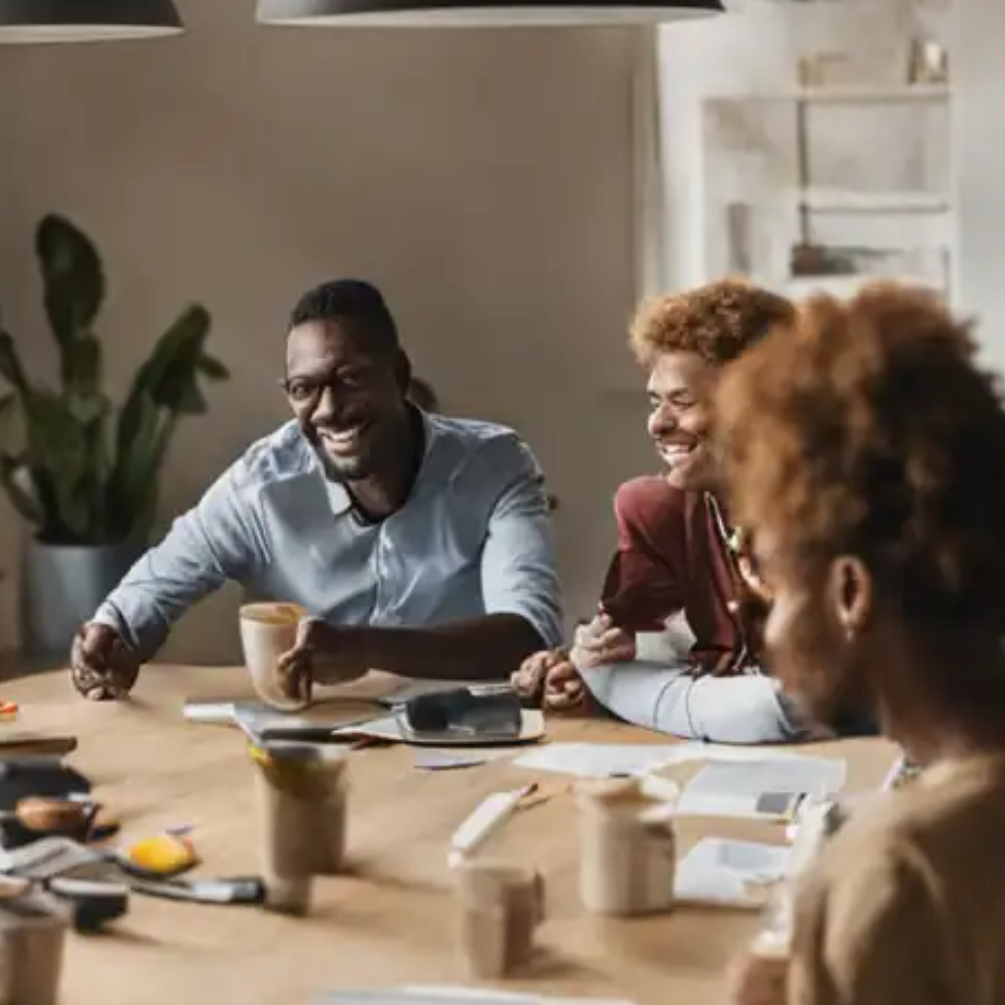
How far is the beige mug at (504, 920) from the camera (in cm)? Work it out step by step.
Endpoints: (495, 860), (495, 981)
Physical span: about 10.2 cm
Span in the image = 981 - 860 = 121 px
Focal length: about 3070 px
Depth = focal length * physical span / span in the image = 3070 * 10.2 / 121 = 258.8 cm
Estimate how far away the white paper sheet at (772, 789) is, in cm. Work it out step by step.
Endpoints: (681, 785), (844, 785)
Physical span: about 17.5 cm
Span in the image = 844 - 681 = 163 px
Depth = focal length * physical span / span in the image = 3070 * 17.5 / 163 = 329.6 cm
